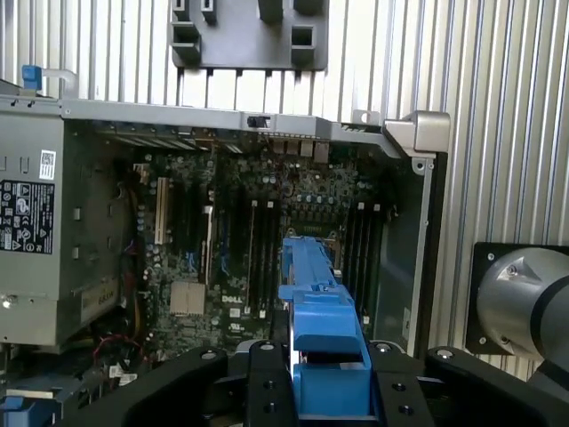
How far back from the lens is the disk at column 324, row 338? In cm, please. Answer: Maybe 10.7 cm.
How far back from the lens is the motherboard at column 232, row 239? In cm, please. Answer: Maybe 46.5 cm.
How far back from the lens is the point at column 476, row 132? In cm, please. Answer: Maybe 47.2 cm.
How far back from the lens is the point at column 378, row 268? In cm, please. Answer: Maybe 46.7 cm.
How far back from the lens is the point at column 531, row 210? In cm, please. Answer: Maybe 48.3 cm.
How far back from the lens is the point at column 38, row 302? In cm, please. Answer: Maybe 32.2 cm.
